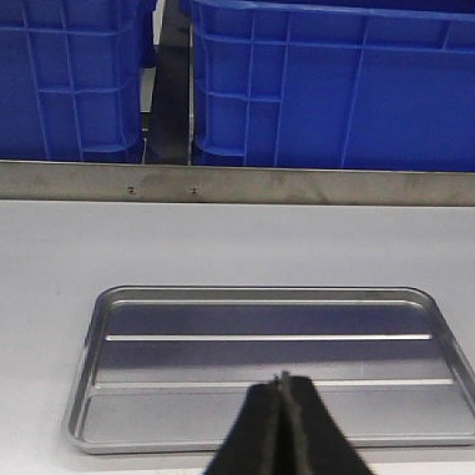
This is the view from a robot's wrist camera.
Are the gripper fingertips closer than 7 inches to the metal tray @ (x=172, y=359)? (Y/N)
N
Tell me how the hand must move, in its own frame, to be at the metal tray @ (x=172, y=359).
left: 2.6 inches, then down: 4.9 inches, then forward: 9.5 inches
